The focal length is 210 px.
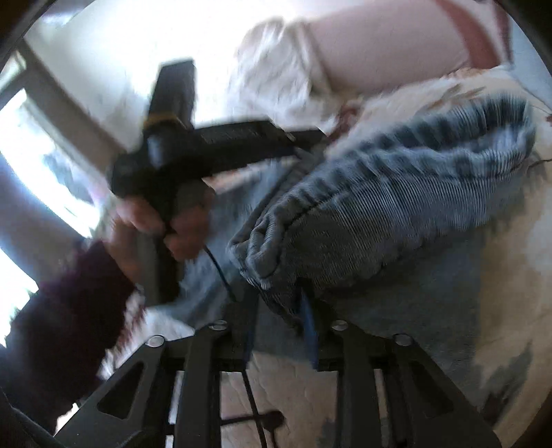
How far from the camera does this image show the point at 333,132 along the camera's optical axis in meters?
0.299

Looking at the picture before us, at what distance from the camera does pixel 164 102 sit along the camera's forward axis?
0.401 feet

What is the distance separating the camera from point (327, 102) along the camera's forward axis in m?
0.306

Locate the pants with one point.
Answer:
(396, 206)

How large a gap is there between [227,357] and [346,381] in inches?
1.63

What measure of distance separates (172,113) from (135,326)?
14.85 inches

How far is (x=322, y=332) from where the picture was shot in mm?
75

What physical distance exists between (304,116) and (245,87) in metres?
0.134

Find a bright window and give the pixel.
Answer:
(27,172)

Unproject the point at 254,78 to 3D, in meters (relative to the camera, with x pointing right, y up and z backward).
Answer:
(-0.040, 0.300, -0.340)

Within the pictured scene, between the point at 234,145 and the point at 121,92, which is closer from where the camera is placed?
the point at 234,145

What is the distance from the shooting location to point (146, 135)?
11.8 centimetres

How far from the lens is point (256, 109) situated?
360 millimetres

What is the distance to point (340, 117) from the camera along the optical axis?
1.043 ft

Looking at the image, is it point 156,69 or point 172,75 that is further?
point 156,69

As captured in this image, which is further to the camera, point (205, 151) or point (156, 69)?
point (156, 69)

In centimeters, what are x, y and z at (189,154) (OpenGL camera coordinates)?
(-4.8, 4.3, -11.0)

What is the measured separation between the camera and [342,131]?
0.286 meters

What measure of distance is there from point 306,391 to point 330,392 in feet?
0.062
